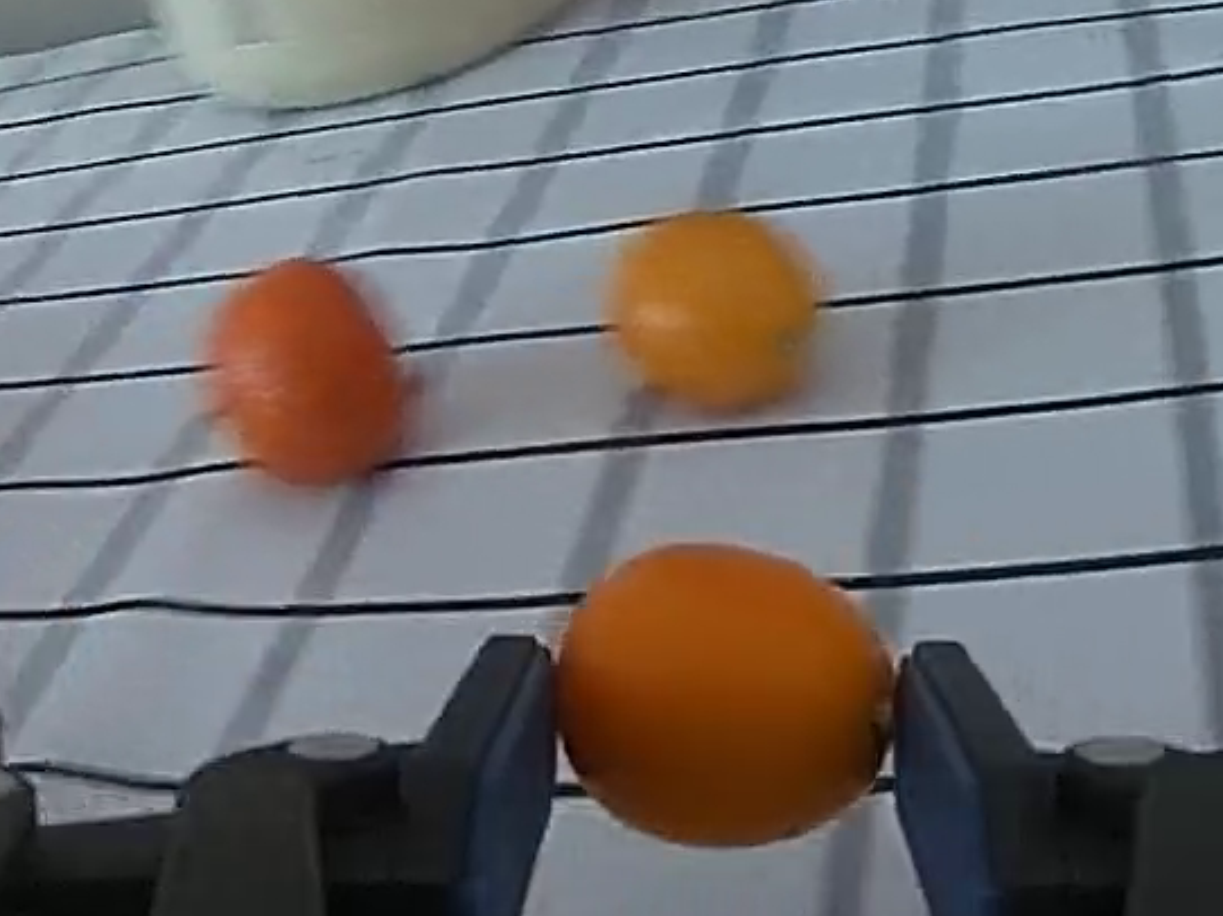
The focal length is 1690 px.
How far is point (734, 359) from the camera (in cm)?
27.7
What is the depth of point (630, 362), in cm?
28.8
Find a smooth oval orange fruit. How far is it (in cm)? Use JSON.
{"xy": [723, 689], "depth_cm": 13.6}
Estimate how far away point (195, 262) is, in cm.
39.7
